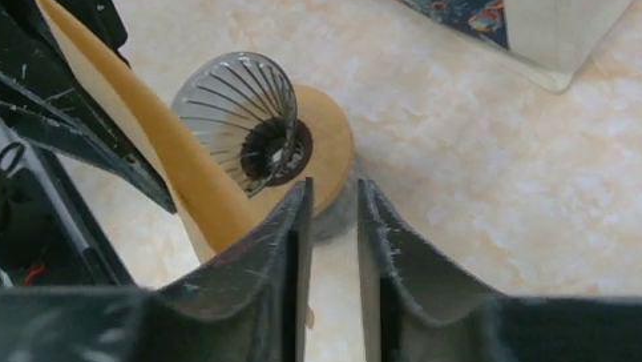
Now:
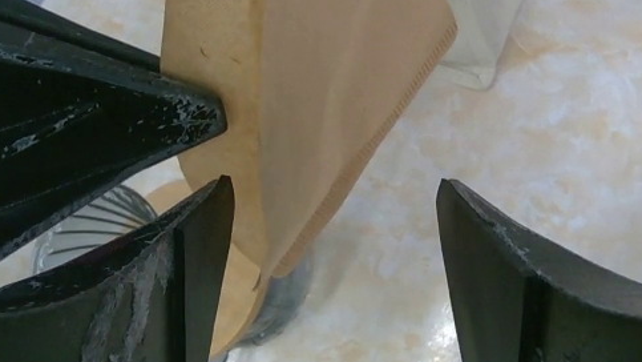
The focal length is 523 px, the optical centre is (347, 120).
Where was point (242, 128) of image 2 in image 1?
moved
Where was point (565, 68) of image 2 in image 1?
[633, 93]
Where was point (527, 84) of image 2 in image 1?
[595, 98]
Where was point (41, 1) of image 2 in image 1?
out of view
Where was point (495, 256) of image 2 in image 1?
on the gripper
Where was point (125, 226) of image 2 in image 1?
[247, 101]
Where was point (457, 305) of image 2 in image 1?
on the gripper
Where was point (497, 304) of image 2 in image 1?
on the gripper
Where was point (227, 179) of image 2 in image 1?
on the gripper
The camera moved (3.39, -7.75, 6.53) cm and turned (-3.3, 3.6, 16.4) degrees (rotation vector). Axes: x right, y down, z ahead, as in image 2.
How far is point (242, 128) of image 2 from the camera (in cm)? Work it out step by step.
Same point in image 1: it moved, so can't triangulate
Estimated depth ≈ 14.0 cm
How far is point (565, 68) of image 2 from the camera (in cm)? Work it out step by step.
Same point in image 1: (633, 93)
Lens distortion: small
With the camera's turn undone = (633, 93) rotated by (3.3, -3.6, -16.4) degrees = (572, -9)
Disparity in y = -9 - 68 = -77 px
Pixels from centre = -9 - 120 = -129 px
Depth = (focal length * move down - pixels from centre * move ahead) / disparity = (523 * (-7.75) - (-129) * 6.53) / (-77) = (-4053.25 - (-842.37)) / (-77) = -3210.88 / (-77) = 41.7 cm
